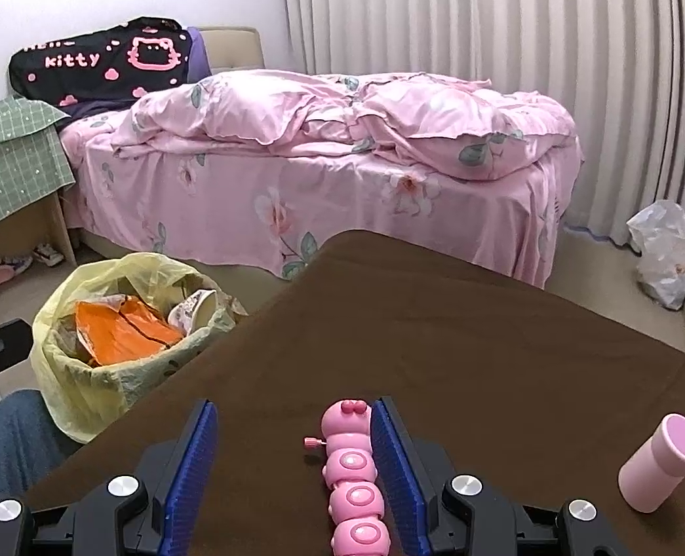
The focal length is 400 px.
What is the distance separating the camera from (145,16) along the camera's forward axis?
175.4 cm

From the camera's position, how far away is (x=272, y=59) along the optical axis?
2.592 metres

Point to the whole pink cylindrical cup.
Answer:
(661,462)

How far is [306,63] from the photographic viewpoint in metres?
2.646

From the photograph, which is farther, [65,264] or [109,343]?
[65,264]

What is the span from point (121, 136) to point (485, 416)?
1257 millimetres

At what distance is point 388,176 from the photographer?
646 millimetres

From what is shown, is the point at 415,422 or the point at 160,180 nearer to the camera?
the point at 415,422

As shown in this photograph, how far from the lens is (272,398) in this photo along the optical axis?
0.297m

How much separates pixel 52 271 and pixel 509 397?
1935 millimetres

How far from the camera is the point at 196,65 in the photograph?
1.985 meters

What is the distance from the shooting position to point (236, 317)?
44.7 cm

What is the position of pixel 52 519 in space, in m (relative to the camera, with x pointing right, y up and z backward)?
(-0.061, -0.051, -0.058)

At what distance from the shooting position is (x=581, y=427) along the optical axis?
29.8 cm

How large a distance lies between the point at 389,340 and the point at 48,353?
1.163 ft

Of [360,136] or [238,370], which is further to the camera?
[360,136]

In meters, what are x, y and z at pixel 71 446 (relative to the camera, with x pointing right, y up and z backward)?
(-0.272, -0.168, -0.316)

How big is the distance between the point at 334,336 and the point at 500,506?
30.4cm
